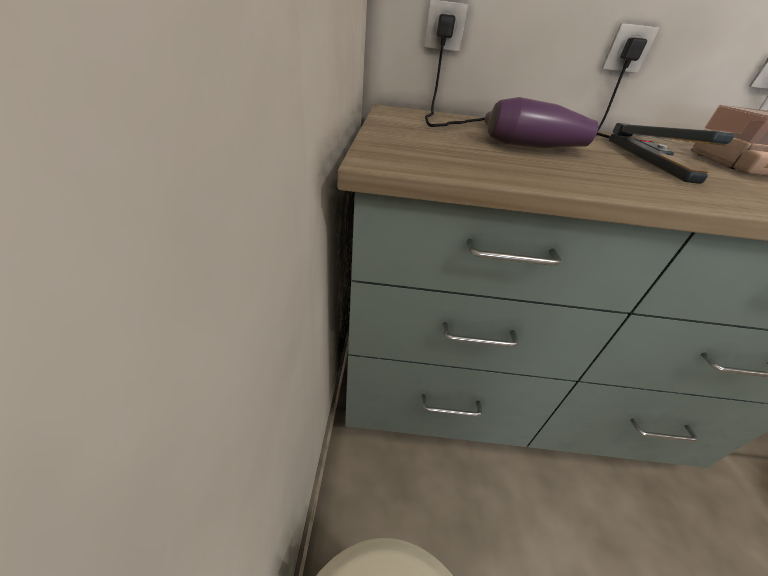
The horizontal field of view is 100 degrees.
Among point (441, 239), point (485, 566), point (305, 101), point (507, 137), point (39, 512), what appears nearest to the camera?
point (39, 512)

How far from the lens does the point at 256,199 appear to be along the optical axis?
0.846 ft

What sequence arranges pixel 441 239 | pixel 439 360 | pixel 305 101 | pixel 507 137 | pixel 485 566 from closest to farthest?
pixel 305 101, pixel 441 239, pixel 507 137, pixel 439 360, pixel 485 566

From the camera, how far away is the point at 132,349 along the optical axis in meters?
0.14

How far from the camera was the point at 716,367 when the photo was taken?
23.35 inches

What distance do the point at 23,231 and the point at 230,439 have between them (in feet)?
0.71

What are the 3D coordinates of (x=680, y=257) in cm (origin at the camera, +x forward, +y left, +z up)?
(49.7, -45.6, 4.7)

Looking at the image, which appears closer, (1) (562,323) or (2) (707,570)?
(1) (562,323)

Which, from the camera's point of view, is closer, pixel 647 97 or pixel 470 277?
pixel 470 277

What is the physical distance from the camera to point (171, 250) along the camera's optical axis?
16.3 cm

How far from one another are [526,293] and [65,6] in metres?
0.58

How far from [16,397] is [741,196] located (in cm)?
80.6

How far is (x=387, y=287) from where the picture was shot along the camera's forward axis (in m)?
0.57

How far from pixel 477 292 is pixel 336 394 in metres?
0.59

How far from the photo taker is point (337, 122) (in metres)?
0.55

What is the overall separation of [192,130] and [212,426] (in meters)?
0.19

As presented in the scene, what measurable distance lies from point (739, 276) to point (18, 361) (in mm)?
791

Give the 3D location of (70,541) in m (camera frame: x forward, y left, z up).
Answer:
(0.125, 0.121, -0.098)

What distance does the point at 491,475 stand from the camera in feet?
2.93

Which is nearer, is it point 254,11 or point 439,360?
point 254,11

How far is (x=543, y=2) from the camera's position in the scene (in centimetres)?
69.8

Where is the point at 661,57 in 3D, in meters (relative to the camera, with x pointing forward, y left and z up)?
(0.742, -0.637, 0.529)

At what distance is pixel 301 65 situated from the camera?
32.8 centimetres
